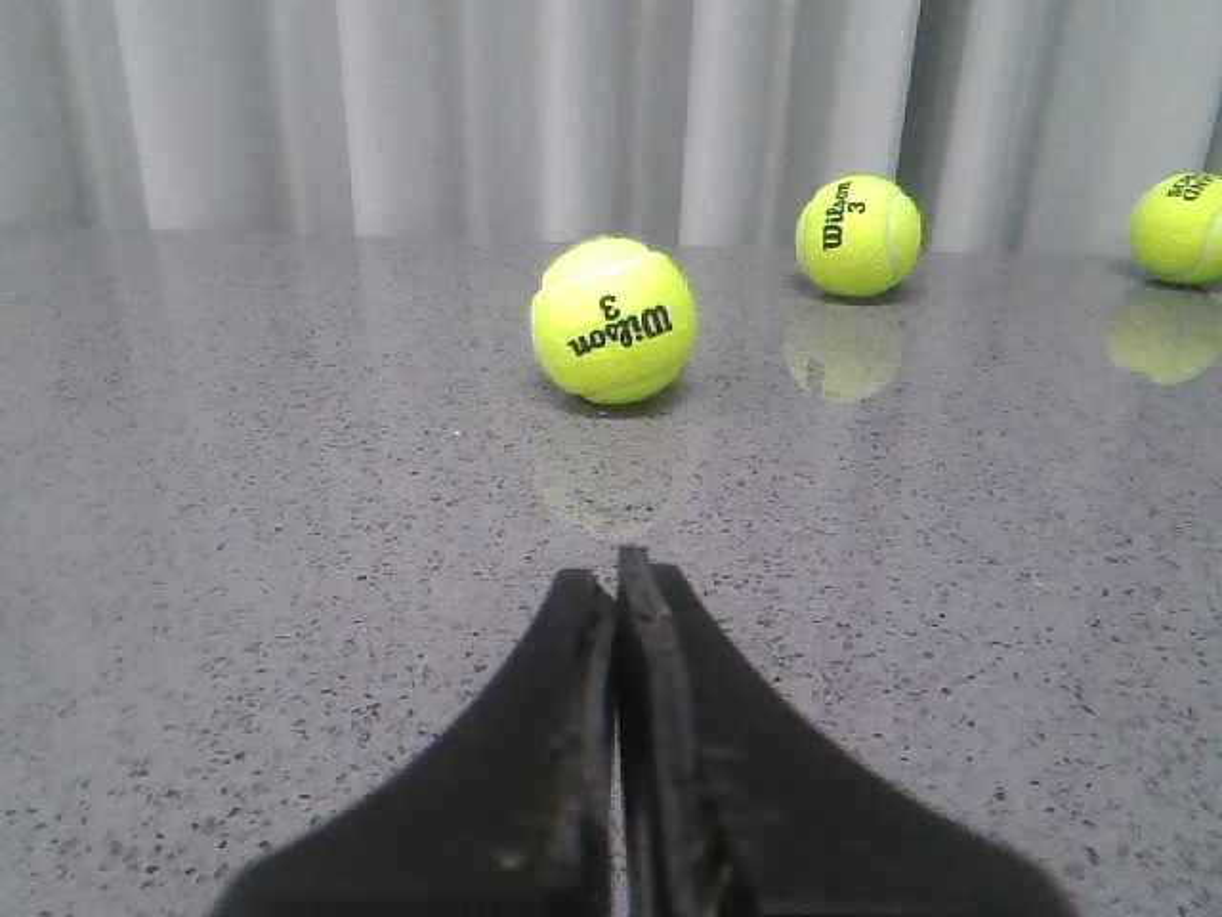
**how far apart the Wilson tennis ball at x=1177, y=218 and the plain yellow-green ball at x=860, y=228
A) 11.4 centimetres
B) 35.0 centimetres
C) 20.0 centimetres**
C)

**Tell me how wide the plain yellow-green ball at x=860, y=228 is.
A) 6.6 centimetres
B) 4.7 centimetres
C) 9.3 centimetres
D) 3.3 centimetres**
A)

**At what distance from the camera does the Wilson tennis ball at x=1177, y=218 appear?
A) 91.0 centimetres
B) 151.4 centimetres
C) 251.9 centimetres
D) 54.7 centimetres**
D)

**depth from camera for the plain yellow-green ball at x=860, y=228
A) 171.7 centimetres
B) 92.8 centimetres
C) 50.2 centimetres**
C)

